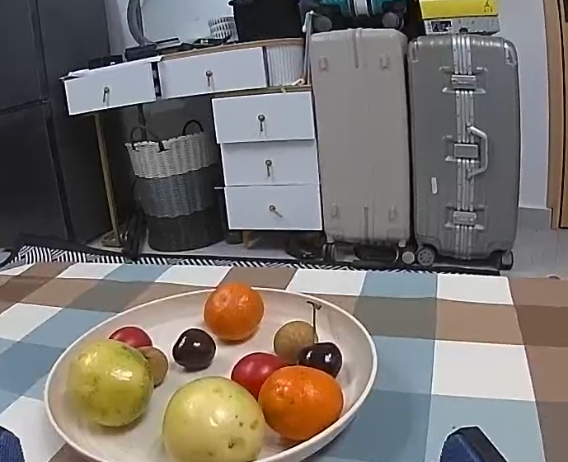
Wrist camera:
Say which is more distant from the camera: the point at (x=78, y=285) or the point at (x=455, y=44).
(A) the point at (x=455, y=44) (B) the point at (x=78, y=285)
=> (A)
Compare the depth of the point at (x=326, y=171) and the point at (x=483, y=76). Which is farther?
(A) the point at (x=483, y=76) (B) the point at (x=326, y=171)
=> (B)
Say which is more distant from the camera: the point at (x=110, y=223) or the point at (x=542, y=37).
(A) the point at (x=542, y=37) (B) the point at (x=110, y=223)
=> (B)
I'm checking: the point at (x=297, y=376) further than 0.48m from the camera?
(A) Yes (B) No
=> (B)
